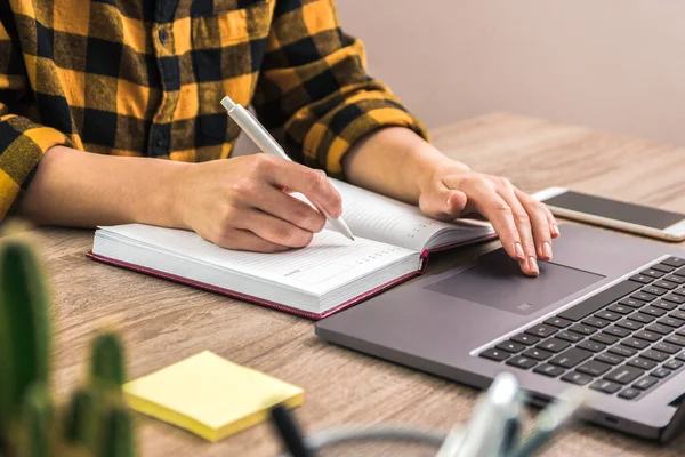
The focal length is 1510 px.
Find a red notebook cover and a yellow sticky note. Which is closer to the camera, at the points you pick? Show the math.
Red notebook cover: pixel (272, 303), depth ~ 101.1 cm
Yellow sticky note: pixel (210, 394), depth ~ 86.6 cm
Compare the depths: 86.6 < 101.1
Answer: yellow sticky note
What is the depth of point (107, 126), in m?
1.322
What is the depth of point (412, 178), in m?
1.253
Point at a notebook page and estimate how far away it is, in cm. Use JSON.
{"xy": [274, 267], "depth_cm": 104.1}
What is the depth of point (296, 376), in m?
0.911
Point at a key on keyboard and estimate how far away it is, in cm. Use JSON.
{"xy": [599, 301], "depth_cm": 102.3}
